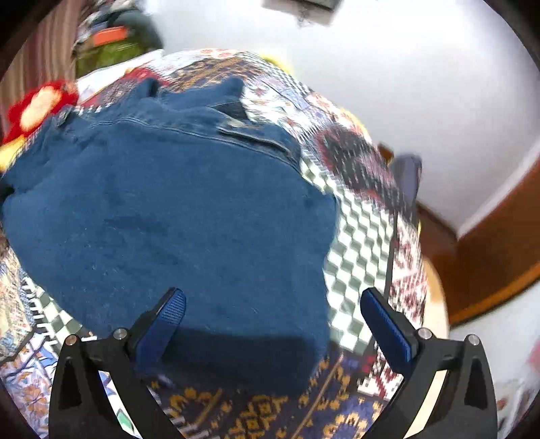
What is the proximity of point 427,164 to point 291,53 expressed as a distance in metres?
1.176

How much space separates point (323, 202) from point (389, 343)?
15.4 cm

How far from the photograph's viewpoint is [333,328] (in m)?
0.161

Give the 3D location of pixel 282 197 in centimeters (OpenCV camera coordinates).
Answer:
(0.9, -2.6, 18.1)

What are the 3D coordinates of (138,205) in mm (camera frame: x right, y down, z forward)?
(-108, -18, 143)

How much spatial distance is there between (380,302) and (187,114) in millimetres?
224

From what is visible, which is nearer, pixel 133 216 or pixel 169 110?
pixel 133 216

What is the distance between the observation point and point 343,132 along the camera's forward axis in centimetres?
39.8

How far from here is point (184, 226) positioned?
0.146m

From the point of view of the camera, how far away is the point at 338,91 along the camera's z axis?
1015mm

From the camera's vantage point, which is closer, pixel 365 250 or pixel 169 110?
pixel 169 110

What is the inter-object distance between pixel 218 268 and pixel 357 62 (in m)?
1.298

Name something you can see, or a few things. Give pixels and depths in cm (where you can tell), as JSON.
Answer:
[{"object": "bedspread", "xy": [358, 243], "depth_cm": 22.2}, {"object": "denim garment", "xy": [176, 209], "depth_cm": 14.5}, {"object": "wooden door", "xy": [489, 257]}]

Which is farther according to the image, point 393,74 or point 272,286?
point 393,74

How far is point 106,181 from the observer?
0.140 m

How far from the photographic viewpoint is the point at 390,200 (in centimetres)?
29.6

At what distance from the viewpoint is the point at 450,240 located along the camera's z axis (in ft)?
4.667

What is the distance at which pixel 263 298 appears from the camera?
142 mm
